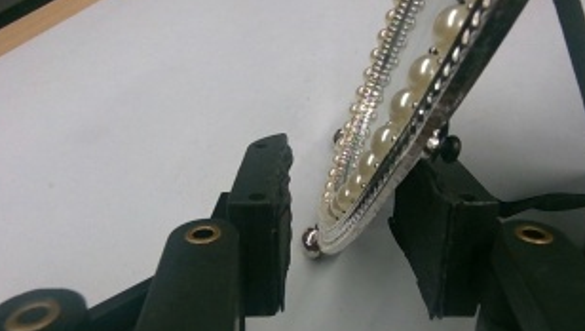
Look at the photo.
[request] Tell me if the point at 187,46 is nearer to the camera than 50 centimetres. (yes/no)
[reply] Yes
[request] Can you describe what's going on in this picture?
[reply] A black two-fingered gripper is seen over a plain, pale surface. A decorative object edged with pearl-like beads and silvery trim reaches down from the top right into the space between the fingers. A small shiny ball sits at its lower tip.
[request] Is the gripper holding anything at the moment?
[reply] It doesn't appear to be holding anything
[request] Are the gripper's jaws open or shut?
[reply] Open
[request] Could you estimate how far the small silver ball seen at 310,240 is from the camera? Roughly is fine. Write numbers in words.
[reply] Sixteen centimetres
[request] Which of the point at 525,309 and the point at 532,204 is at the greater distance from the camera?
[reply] The point at 532,204
